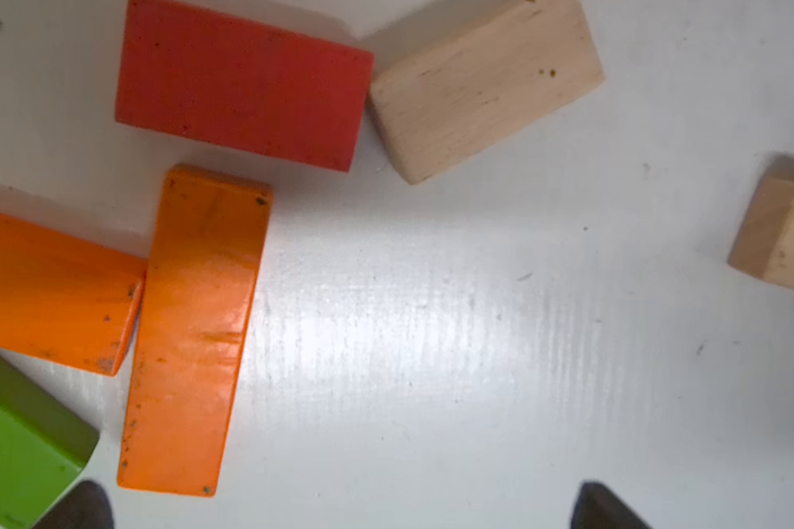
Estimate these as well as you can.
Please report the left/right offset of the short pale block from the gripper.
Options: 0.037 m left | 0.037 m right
0.037 m right
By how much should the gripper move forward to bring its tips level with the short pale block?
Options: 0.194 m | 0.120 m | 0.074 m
0.074 m
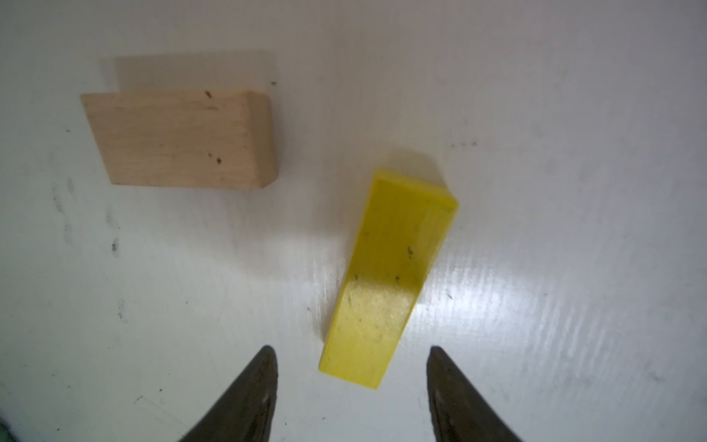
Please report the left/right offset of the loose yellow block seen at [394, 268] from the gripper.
0.014 m right
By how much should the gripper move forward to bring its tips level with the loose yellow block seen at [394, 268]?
0.006 m
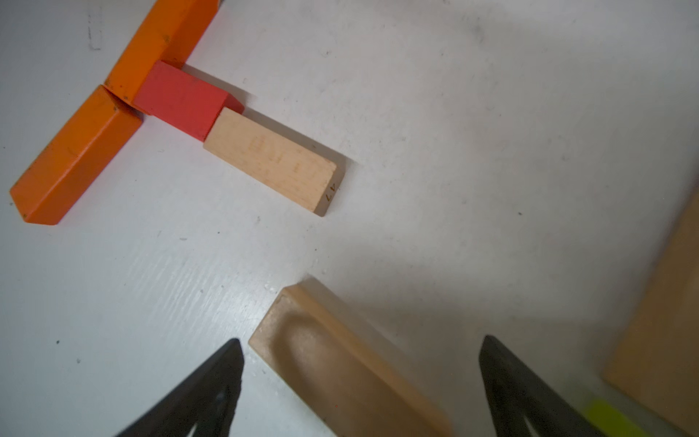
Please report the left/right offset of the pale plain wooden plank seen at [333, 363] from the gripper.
0.009 m left
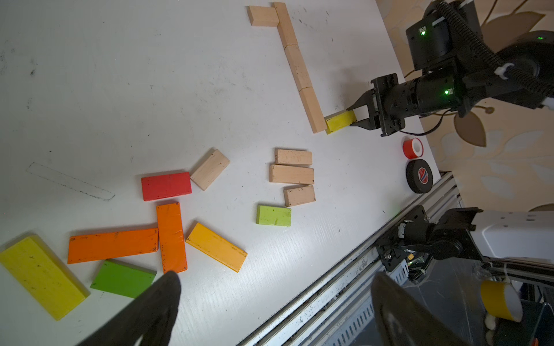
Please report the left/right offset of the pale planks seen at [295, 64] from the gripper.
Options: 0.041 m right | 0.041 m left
0.041 m right
